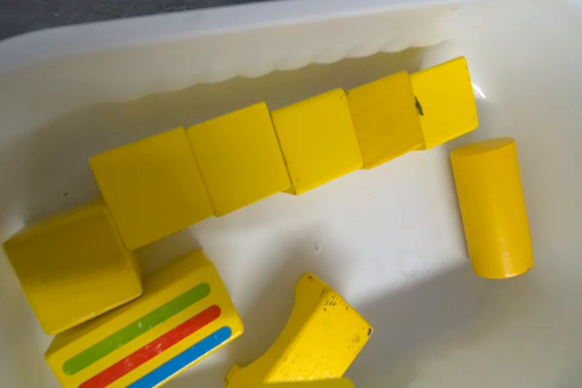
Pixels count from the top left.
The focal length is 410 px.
- Rotating the image by a half turn, which half holds the white tub at pixel <486, 359>, right or left?
= left
- Is the part of the white tub at pixel <486, 359> lost if only the right half of the frame is kept?
= no
